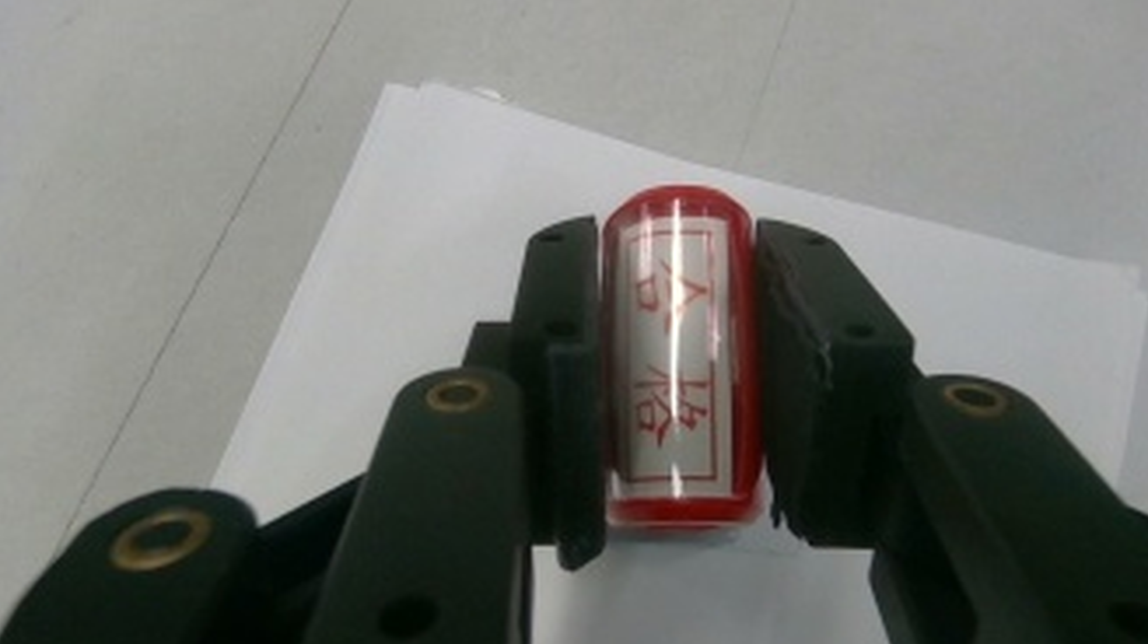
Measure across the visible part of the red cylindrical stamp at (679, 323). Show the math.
True size ≈ 4.7 cm
Edge pixels: (674, 186), (687, 526)
Apparent size = √((687 - 674)² + (526 - 186)²) = 340 px
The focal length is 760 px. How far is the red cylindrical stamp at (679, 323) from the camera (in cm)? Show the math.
Distance = focal length · true size / apparent size = 760 · 4.7 / 340 = 10.5 cm
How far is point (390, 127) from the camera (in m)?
0.155
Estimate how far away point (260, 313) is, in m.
0.147
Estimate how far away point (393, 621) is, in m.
0.055
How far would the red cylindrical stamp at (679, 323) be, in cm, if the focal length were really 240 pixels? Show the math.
Distance = focal length · true size / apparent size = 240 · 4.7 / 340 = 3.3 cm
